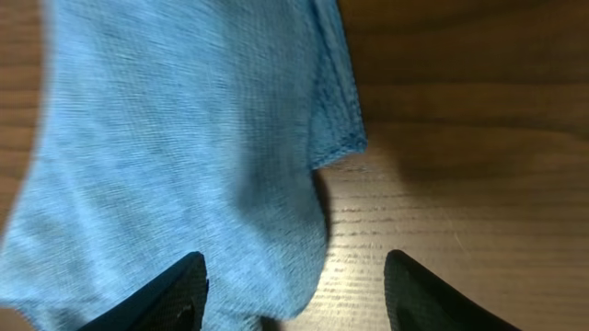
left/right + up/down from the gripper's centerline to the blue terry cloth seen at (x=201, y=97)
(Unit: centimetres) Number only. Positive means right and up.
[-3.3, +4.8]

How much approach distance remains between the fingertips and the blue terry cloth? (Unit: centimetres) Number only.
3.7

